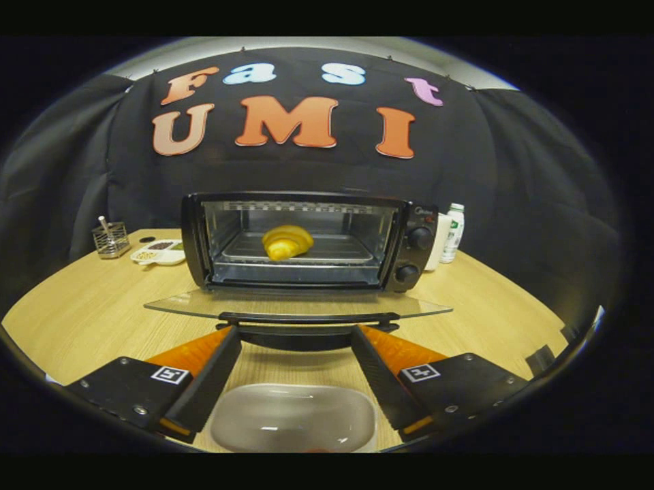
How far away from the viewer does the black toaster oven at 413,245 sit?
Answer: 30.5cm
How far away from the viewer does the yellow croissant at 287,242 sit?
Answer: 32.1cm
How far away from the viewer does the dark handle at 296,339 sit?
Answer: 13.7cm
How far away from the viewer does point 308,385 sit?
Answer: 17.6cm
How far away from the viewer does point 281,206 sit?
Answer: 27.8cm
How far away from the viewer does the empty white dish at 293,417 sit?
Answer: 13.3cm
